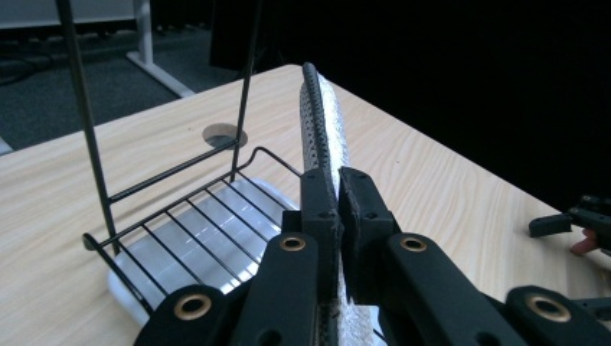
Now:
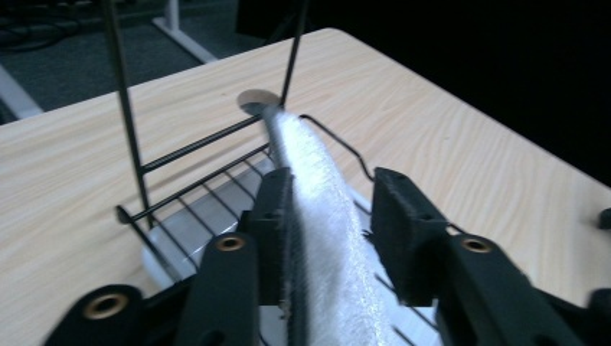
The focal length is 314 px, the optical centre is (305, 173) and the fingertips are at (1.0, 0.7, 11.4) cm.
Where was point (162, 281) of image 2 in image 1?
[127, 303]
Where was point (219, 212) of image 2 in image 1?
[181, 237]
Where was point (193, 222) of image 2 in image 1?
[157, 247]
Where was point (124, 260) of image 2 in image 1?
[91, 285]
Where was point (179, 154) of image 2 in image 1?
[144, 186]
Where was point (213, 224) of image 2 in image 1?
[176, 247]
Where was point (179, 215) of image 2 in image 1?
[143, 241]
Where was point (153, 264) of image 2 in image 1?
[119, 287]
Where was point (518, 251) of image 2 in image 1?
[459, 259]
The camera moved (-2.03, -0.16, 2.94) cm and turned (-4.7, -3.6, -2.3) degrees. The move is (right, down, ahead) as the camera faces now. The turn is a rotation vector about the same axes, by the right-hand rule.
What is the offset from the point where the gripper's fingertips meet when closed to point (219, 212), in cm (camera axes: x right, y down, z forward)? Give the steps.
In image 1: (181, 237)
Lens distortion: small
Without the rotation = (181, 237) rotated by (4.7, 3.6, 2.3) degrees = (203, 205)
Shift in x = 203 − 219 = -16 px
Pixels from centre = 203 − 305 = -102 px
Depth = (focal length × move right − pixels from centre × move ahead) / shift = (314 × (-2.03) − (-102) × 2.94) / (-16) = (-637.42 − (-299.88)) / (-16) = -337.54 / (-16) = 21.1 cm
Right of the camera = (x − centre x) × depth / focal length = (219 − 305) × 21.1 / 314 = -5.8 cm
Down from the camera = (y − centre y) × depth / focal length = (212 − 173) × 21.1 / 314 = 2.6 cm
Offset = (right, down, depth) − fingertips = (-5.8, 2.6, 21.1) − (1.0, 0.7, 11.4) = (-6.8, 1.9, 9.7) cm
Between the fingers? no
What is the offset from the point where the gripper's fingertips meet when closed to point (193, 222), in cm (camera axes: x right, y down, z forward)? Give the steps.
In image 1: (157, 247)
Lens distortion: small
Without the rotation = (157, 247) rotated by (4.7, 3.6, 2.3) degrees = (180, 213)
Shift in x = 180 − 193 = -13 px
Pixels from centre = 180 − 305 = -125 px
Depth = (focal length × move right − pixels from centre × move ahead) / shift = (314 × (-2.03) − (-125) × 2.94) / (-13) = (-637.42 − (-367.5)) / (-13) = -269.92 / (-13) = 20.8 cm
Right of the camera = (x − centre x) × depth / focal length = (193 − 305) × 20.8 / 314 = -7.4 cm
Down from the camera = (y − centre y) × depth / focal length = (222 − 173) × 20.8 / 314 = 3.2 cm
Offset = (right, down, depth) − fingertips = (-7.4, 3.2, 20.8) − (1.0, 0.7, 11.4) = (-8.4, 2.5, 9.4) cm
Between the fingers? no
